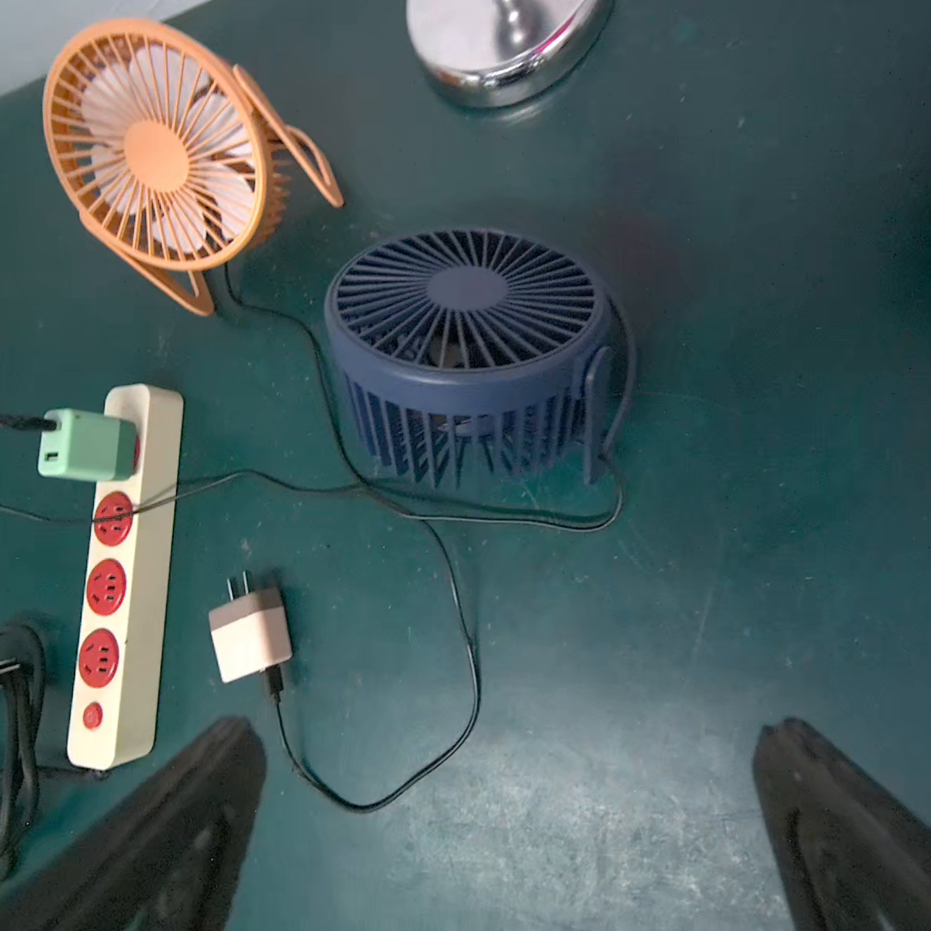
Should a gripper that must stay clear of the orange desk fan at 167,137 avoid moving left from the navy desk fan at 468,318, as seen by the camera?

Yes

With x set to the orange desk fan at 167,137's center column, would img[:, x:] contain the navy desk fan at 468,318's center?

Yes

